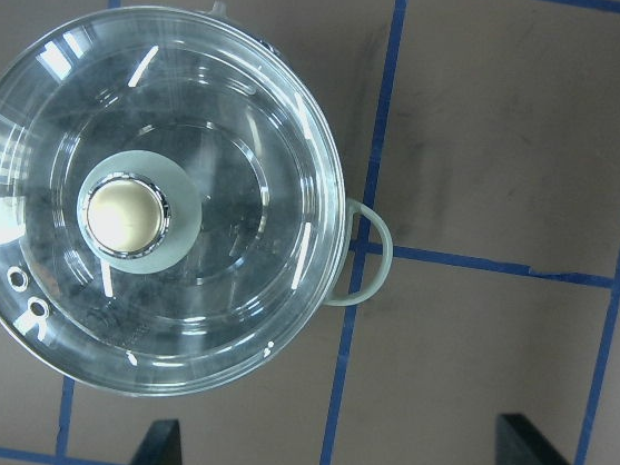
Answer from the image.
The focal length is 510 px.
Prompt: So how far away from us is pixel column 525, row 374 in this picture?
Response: 47.5 centimeters

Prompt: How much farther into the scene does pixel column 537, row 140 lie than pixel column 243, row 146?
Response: 7.2 centimeters

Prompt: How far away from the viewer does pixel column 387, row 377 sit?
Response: 47.1 centimeters

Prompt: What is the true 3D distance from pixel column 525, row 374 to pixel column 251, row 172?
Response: 31.1 centimeters

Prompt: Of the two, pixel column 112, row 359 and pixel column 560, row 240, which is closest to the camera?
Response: Pixel column 112, row 359

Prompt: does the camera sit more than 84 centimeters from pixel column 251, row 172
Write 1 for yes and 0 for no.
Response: 0

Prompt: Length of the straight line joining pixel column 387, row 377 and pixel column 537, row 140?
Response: 24.9 centimeters

